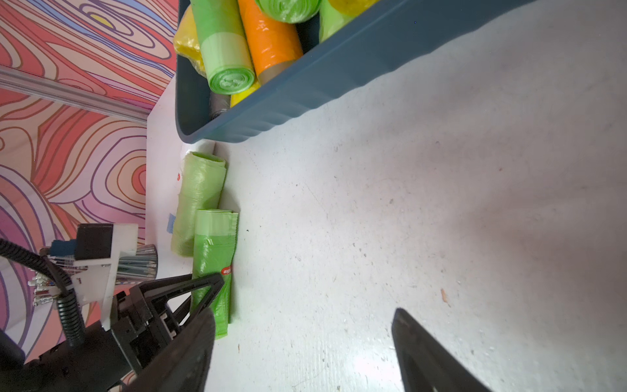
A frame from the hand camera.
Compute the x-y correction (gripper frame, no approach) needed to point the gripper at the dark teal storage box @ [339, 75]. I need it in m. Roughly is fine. right: 0.02, then up: 0.09
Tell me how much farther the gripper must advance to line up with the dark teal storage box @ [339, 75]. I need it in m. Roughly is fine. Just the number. 0.10
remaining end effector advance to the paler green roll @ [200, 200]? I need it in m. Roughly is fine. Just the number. 0.19
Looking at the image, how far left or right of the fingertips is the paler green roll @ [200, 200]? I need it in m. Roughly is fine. left: 0.14
